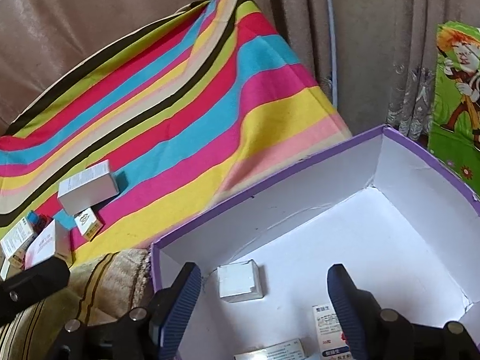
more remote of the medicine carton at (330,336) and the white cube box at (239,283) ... the white cube box
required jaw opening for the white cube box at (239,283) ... 4.9 cm
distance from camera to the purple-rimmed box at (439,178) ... 21.5 cm
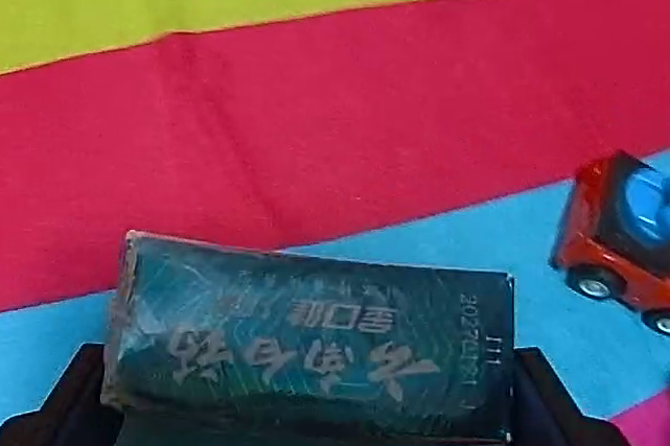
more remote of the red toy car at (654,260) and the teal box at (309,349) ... the red toy car
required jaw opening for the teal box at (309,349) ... 2.9 cm
